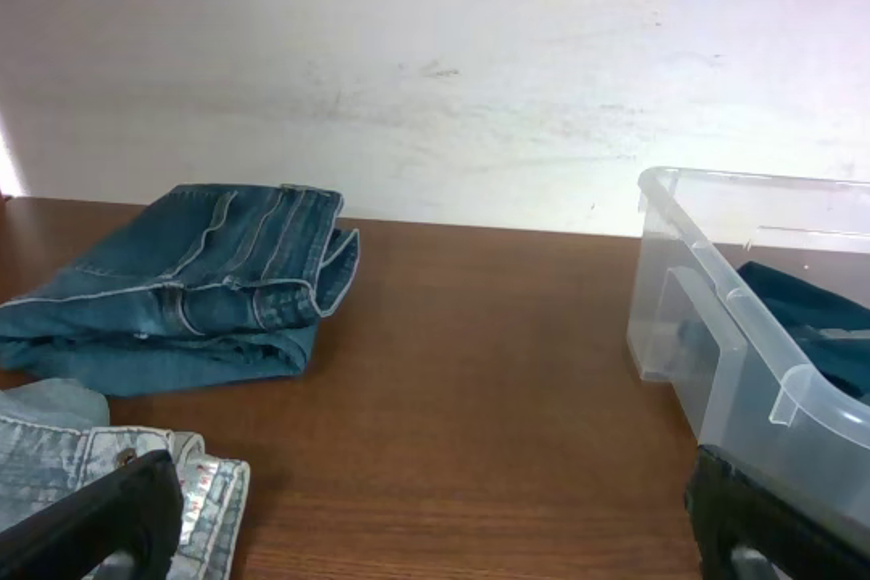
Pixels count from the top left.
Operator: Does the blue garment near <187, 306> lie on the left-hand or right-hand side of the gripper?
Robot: Left
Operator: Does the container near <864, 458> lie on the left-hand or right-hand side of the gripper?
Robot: Right
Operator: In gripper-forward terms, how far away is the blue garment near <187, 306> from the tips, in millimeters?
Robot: 235 mm
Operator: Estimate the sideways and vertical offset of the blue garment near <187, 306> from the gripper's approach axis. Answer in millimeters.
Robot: Left by 167 mm; down by 90 mm
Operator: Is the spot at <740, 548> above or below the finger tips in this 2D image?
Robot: Below
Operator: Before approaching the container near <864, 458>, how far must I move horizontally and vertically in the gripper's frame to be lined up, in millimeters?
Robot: Right by 143 mm; down by 54 mm
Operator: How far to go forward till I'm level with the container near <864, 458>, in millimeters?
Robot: 60 mm
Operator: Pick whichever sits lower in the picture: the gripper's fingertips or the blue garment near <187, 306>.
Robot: The gripper's fingertips
